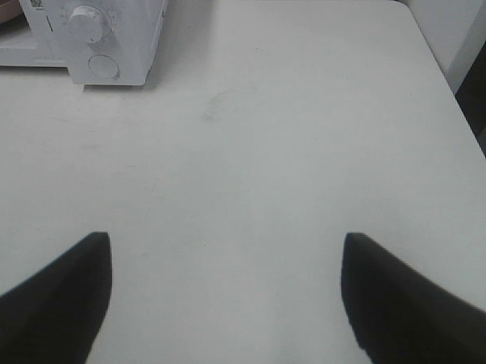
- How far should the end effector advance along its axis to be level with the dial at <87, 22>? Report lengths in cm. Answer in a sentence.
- Projected onto the approach axis, the distance from the fingertips to the dial at <87, 22> comes to 35.4 cm.
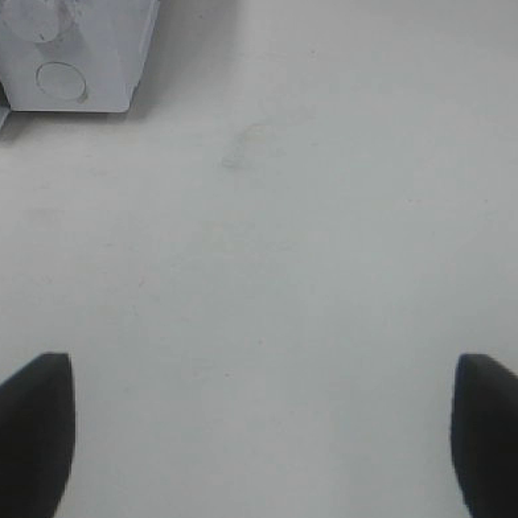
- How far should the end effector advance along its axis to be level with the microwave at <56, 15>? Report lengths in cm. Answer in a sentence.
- Projected onto the approach axis, the distance from the fingertips to the microwave at <56, 15> comes to 35.8 cm.
